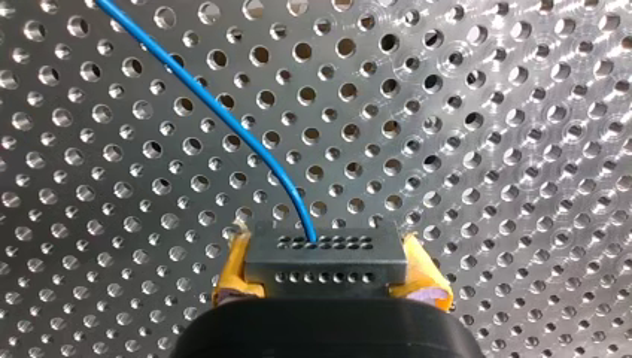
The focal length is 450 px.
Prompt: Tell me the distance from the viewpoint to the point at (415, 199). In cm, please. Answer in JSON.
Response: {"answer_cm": 23.6}

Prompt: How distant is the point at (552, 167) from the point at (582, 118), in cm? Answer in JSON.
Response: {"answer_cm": 2.7}

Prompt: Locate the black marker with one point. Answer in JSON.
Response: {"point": null}

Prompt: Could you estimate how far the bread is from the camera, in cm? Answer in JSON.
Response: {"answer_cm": null}

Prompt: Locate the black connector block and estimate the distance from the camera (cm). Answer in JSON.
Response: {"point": [325, 258], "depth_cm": 11.3}

